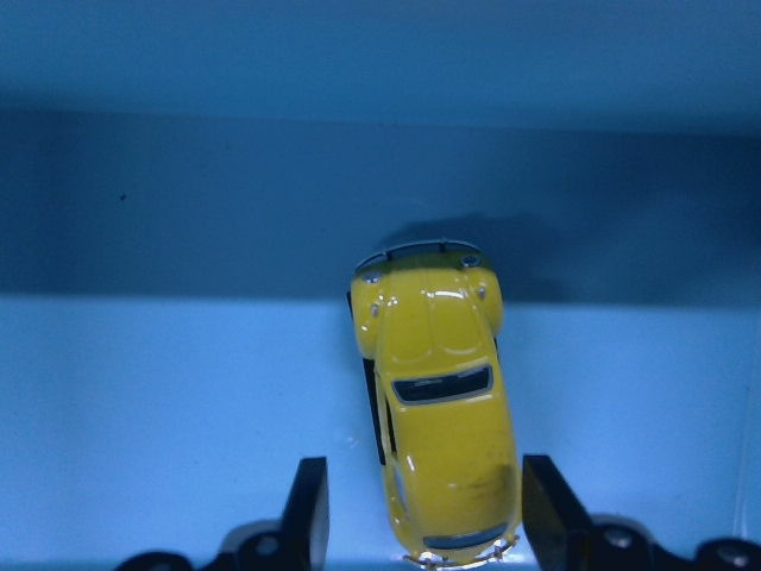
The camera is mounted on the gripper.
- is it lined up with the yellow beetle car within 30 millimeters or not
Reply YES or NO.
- NO
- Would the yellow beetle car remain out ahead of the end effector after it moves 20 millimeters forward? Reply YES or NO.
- NO
